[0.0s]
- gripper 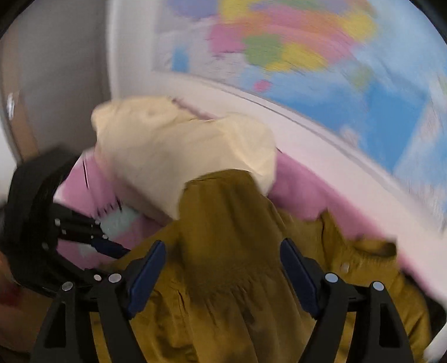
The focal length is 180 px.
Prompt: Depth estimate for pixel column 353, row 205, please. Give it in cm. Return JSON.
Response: {"estimate_cm": 28.7}

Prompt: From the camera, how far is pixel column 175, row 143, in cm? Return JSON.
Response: {"estimate_cm": 30.5}

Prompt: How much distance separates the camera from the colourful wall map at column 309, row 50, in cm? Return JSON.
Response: {"estimate_cm": 23.5}

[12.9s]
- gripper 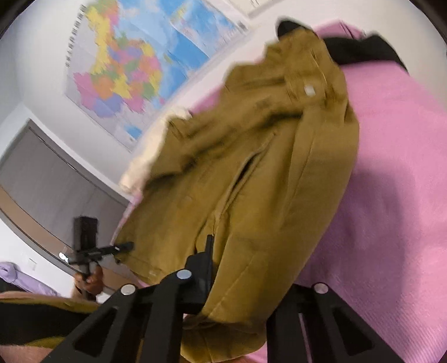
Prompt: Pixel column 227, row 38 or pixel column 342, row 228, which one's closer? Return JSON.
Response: {"estimate": "pixel column 342, row 228"}

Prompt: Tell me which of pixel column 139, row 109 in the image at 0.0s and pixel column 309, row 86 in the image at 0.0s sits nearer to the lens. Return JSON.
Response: {"estimate": "pixel column 309, row 86 in the image at 0.0s"}

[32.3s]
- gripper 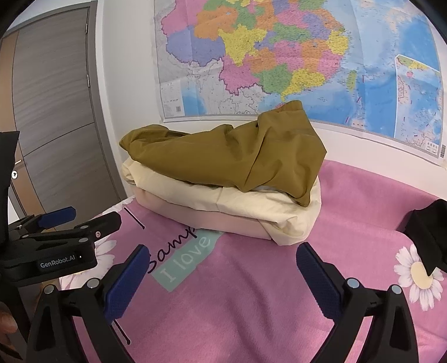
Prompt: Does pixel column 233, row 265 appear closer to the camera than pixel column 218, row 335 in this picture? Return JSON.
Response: {"estimate": false}

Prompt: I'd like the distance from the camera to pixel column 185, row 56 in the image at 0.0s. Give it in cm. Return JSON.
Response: {"estimate_cm": 47.1}

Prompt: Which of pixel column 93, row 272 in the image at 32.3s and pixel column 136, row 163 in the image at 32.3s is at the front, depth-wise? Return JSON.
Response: {"estimate": "pixel column 93, row 272 in the image at 32.3s"}

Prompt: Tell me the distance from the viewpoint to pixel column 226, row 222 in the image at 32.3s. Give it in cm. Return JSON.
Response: {"estimate_cm": 27.0}

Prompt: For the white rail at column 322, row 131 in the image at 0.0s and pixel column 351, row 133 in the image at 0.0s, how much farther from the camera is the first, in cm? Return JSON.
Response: {"estimate_cm": 4.3}

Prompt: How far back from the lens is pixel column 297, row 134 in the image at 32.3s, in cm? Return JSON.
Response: {"estimate_cm": 26.7}

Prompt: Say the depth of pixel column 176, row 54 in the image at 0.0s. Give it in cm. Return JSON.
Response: {"estimate_cm": 49.5}

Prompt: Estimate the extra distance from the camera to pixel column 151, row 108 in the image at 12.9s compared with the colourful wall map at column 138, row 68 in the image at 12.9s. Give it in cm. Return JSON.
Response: {"estimate_cm": 18.6}

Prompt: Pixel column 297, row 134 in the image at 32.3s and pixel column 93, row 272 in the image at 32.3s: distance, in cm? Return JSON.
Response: {"estimate_cm": 39.8}

